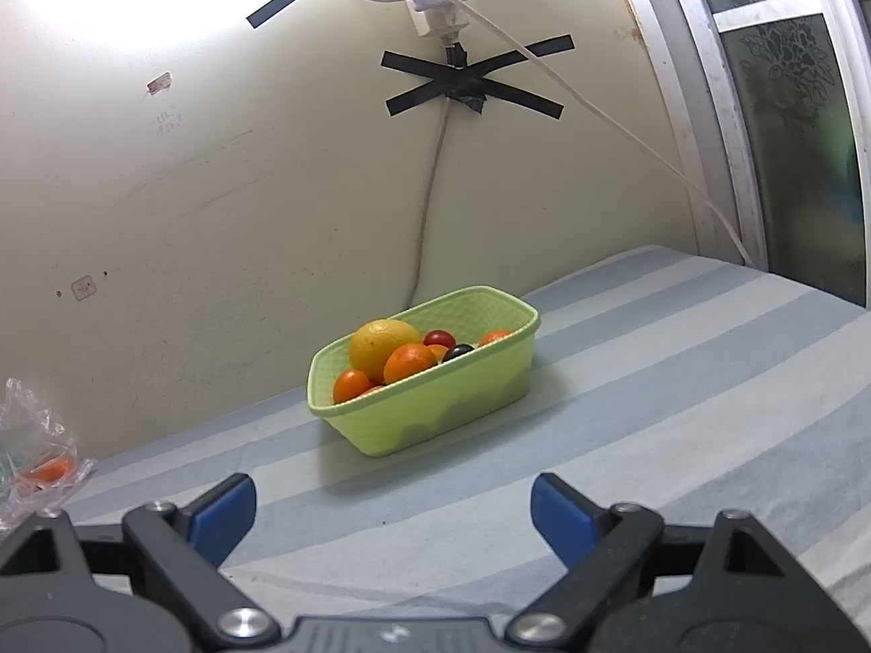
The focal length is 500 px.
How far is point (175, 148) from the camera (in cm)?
48.6
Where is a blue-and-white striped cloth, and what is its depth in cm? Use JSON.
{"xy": [703, 401], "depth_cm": 25.6}
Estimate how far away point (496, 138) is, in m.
0.509
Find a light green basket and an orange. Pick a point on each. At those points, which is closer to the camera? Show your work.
Light green basket: at (457, 401), depth ≈ 33.3 cm
Orange: at (51, 470), depth ≈ 53.5 cm
Comparison: 33.3 < 53.5
Closer to the camera: light green basket
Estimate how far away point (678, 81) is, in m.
0.448
